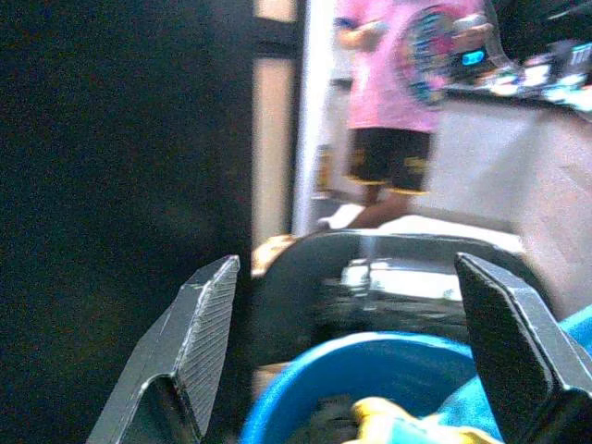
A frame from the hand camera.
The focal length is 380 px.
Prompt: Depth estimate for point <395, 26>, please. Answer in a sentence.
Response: From where the picture was taken, point <395, 26> is about 118.0 centimeters away.

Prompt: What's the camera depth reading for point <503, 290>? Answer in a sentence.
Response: The depth of point <503, 290> is 8.4 centimeters.

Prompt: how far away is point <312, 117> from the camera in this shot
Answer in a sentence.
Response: The range from the camera to point <312, 117> is 118.0 centimeters.

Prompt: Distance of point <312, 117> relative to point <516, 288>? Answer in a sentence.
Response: Point <516, 288> and point <312, 117> sit about 114.9 centimeters from each other.

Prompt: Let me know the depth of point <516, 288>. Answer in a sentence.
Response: The camera's distance to point <516, 288> comes out to 8.3 centimeters.

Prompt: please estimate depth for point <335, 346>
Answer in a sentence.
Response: The image puts point <335, 346> at a depth of 39.6 centimeters.

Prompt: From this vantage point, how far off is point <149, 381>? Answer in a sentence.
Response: Relative to the camera, point <149, 381> sits at a depth of 6.5 centimeters.

